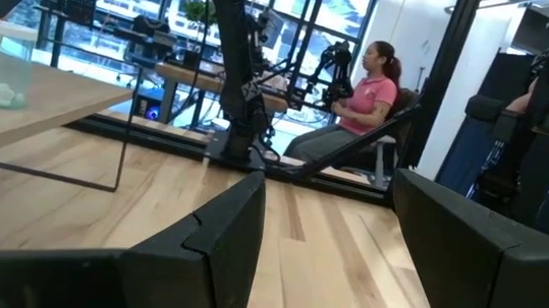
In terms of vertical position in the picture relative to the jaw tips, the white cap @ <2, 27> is further up.
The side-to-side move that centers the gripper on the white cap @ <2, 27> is 22.4cm left.
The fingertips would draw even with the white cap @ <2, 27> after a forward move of 14.8cm.
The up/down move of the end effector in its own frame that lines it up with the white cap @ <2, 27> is 4.3cm up.
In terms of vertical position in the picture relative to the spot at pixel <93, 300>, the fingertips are further up.
